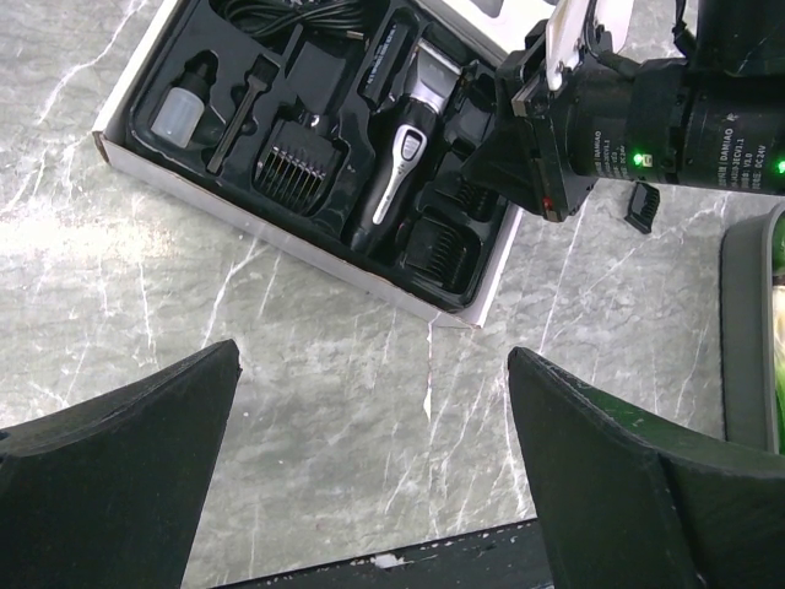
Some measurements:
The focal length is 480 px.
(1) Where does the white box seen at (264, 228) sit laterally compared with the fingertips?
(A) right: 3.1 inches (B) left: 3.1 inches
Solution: B
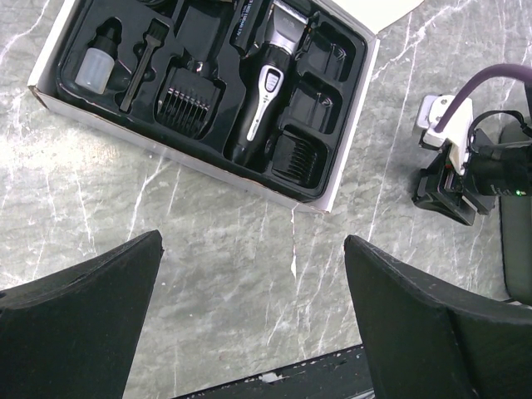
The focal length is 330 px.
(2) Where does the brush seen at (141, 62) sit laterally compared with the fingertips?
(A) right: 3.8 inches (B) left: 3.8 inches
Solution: B
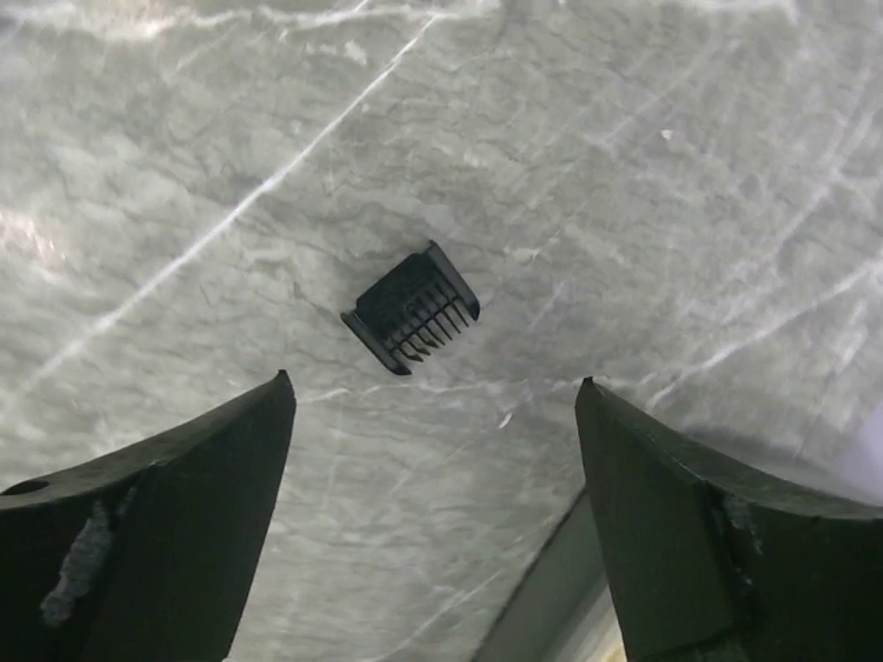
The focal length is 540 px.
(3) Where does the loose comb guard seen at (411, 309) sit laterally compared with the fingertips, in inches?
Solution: Left: 0.5 inches.
